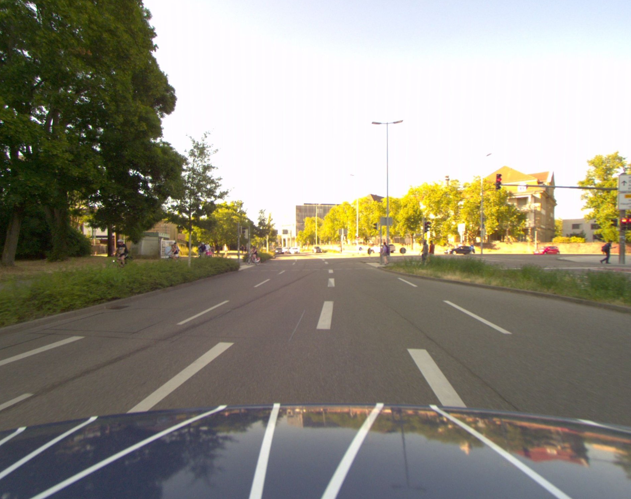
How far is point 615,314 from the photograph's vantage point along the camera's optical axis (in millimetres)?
7389

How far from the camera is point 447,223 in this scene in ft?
264

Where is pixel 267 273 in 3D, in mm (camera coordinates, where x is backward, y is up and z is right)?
(-18490, -1518, -3052)

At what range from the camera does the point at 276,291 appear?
11.6m

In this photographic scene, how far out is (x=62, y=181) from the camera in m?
15.8

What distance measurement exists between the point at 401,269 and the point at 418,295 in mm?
7812

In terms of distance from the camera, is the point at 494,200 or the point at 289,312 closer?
the point at 289,312

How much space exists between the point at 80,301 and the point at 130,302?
5.60 feet

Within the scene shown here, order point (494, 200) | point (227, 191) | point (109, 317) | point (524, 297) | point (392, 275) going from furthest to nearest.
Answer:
1. point (494, 200)
2. point (392, 275)
3. point (227, 191)
4. point (524, 297)
5. point (109, 317)

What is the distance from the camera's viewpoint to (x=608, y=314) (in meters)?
7.35

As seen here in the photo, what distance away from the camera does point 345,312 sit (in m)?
7.93

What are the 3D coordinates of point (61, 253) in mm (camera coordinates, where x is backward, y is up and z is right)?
(-18884, -293, -17536)

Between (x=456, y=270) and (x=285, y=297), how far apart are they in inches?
429

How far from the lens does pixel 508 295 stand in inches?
393

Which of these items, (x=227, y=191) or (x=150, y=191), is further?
(x=150, y=191)

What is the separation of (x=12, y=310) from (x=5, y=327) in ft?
1.22

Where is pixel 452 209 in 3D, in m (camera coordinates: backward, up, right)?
(-79.76, 9.63, 32.63)

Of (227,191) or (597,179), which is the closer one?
(227,191)

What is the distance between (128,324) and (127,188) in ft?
48.2

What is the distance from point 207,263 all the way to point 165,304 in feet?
23.7

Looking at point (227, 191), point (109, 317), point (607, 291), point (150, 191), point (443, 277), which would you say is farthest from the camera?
point (150, 191)

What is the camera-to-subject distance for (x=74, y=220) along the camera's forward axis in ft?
83.1

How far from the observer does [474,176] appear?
260 feet
